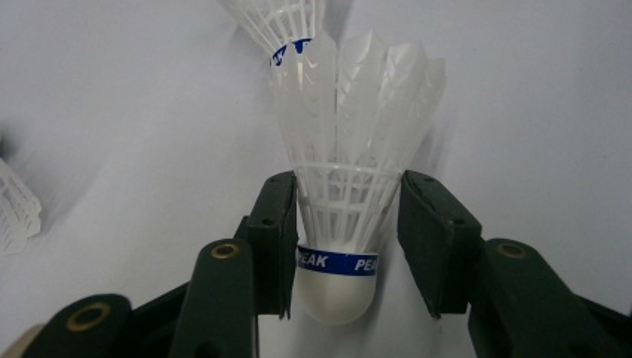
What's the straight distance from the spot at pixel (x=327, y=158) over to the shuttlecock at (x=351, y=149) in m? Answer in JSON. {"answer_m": 0.007}
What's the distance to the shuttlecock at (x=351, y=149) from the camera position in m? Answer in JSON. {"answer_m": 0.086}
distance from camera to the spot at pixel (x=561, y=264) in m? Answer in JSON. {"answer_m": 0.110}
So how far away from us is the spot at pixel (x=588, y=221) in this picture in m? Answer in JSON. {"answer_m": 0.113}
